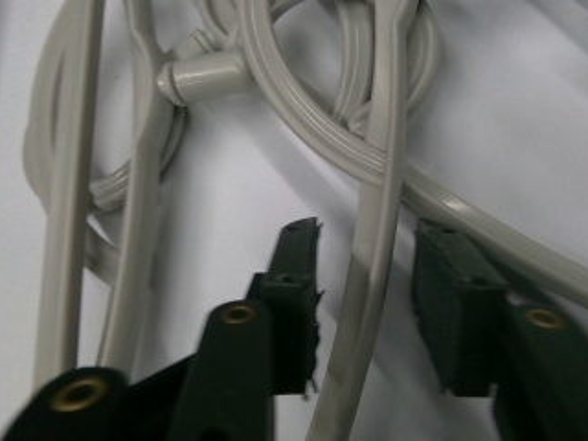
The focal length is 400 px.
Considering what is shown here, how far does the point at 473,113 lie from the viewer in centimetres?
12.1

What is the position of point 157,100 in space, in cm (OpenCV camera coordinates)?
(-4.4, -3.9, 13.2)

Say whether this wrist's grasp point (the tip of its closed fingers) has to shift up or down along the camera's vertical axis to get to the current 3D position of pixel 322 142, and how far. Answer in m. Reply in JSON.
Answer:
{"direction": "up", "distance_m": 0.028}

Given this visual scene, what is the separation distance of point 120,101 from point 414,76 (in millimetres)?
109

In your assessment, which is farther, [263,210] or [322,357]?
[263,210]

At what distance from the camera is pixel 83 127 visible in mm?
130

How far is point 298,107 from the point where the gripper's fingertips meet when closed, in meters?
0.042

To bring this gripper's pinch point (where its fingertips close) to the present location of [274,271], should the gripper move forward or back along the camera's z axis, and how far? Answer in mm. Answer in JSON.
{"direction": "back", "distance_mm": 34}

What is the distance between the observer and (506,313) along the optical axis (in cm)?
6.4

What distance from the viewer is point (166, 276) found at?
0.437ft

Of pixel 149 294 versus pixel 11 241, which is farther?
pixel 11 241

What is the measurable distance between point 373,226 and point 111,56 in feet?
0.429

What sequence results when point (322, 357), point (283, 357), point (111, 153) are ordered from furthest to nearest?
point (111, 153) → point (322, 357) → point (283, 357)

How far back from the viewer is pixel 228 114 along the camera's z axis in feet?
0.470

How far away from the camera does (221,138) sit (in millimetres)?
141

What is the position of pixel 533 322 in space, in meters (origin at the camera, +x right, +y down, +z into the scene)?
(0.039, 0.016, 0.061)

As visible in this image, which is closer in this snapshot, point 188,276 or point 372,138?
point 372,138

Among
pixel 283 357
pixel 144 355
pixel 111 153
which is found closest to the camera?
pixel 283 357

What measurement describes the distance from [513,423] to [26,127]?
177mm

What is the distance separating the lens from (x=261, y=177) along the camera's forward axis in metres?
0.134

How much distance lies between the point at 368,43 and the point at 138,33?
0.080 m

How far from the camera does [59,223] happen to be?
12.3 cm

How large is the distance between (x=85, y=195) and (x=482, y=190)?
12.0 cm

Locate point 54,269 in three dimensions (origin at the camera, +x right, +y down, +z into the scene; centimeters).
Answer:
(-6.8, 1.4, 12.0)

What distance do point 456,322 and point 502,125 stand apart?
7.7 centimetres

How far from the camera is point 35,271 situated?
14.7 cm

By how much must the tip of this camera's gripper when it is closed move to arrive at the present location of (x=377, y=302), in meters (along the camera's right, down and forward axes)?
(0.003, 0.014, -0.012)
